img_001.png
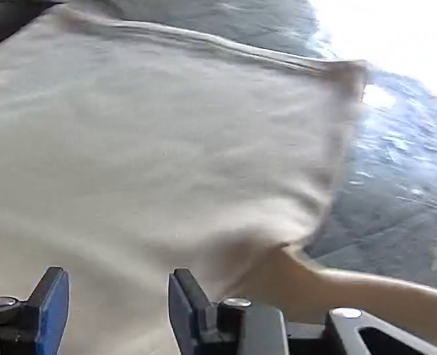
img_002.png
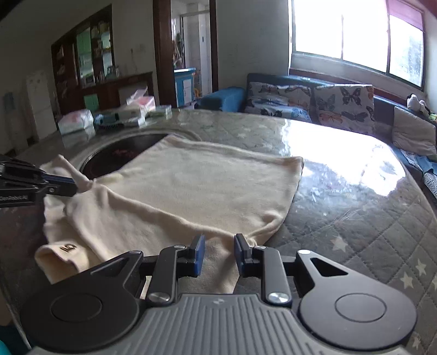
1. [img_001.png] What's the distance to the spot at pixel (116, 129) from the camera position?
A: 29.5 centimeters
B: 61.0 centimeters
A
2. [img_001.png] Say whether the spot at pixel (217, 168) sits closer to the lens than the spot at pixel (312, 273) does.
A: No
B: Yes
A
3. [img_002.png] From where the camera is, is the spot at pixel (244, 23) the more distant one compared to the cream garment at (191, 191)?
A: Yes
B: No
A
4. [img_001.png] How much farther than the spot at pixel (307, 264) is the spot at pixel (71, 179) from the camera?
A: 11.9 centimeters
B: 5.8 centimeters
B
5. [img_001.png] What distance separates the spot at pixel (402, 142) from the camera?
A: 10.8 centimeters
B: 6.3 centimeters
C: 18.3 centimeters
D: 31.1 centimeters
D
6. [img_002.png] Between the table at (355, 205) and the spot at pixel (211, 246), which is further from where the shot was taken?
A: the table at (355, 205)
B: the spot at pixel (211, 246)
A
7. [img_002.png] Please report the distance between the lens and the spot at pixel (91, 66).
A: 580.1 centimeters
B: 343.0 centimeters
B
